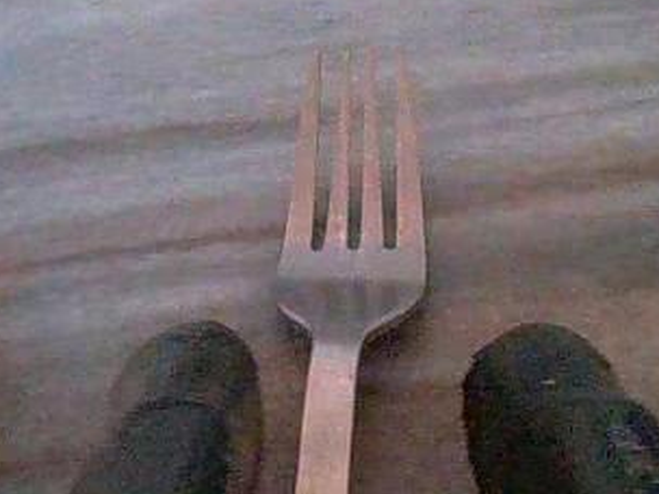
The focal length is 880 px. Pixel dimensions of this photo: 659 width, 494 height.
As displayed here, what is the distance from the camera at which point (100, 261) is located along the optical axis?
13.9 centimetres

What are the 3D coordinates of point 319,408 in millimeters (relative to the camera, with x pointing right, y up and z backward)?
(-1, -21, -115)

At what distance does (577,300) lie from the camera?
12.3 centimetres

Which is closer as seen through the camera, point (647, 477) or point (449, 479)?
point (647, 477)

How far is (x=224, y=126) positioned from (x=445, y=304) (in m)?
0.064

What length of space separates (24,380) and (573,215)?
0.085 meters

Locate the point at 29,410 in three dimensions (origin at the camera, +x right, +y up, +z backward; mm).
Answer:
(-40, -22, -115)

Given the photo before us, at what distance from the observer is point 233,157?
0.521 ft

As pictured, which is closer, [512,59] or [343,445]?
[343,445]

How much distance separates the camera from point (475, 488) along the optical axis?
0.305ft

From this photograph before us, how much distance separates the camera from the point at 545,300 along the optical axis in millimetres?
124

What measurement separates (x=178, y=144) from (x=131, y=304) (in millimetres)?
45

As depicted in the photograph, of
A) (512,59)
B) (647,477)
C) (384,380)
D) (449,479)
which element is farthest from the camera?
(512,59)

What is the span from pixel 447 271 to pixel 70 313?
5.7cm

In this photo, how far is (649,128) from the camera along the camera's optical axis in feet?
0.501

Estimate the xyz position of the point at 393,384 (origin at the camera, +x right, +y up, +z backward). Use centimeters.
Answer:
(0.9, -1.9, -11.7)

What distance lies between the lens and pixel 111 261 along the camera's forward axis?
13.9 cm

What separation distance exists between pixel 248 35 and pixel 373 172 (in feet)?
0.218

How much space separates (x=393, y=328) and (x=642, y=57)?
0.281 ft

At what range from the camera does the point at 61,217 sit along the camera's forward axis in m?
0.151

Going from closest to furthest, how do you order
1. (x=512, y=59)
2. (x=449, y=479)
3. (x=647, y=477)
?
(x=647, y=477) < (x=449, y=479) < (x=512, y=59)

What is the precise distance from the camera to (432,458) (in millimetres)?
102

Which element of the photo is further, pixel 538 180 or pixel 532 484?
pixel 538 180
